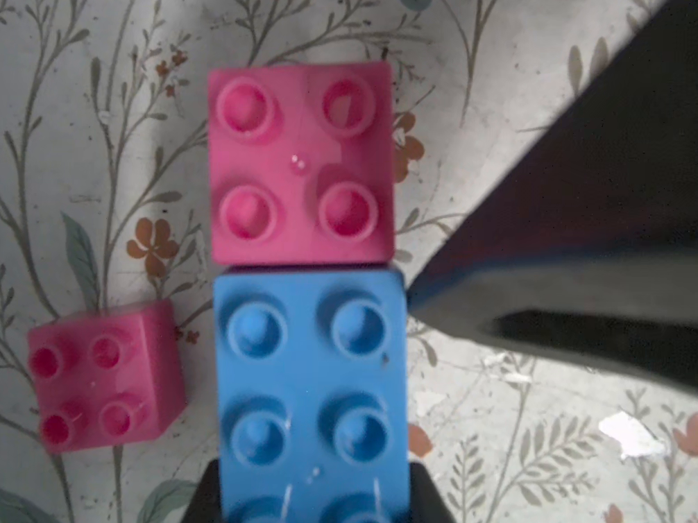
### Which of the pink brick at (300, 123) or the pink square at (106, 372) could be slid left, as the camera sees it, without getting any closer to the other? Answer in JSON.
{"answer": "the pink square"}

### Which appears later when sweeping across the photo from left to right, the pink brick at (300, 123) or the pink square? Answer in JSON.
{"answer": "the pink brick"}

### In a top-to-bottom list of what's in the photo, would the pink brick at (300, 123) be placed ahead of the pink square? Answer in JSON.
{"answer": "yes"}

